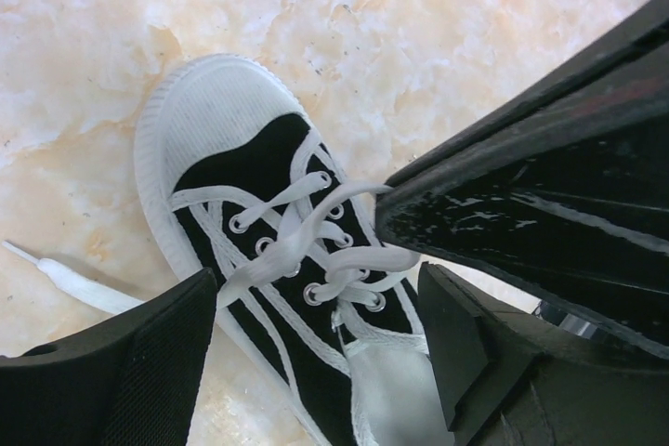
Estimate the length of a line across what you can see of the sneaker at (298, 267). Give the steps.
True size ≈ 8.4 cm
Edges: (224, 330), (366, 211)
Apparent size = sqrt((366 - 224)^2 + (330 - 211)^2) = 185 px
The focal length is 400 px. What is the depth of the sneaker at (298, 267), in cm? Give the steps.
Distance = focal length * true size / apparent size = 400 * 8.4 / 185 = 18.2 cm
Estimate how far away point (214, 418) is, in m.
0.203
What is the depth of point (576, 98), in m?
0.072
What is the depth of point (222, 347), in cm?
20.9
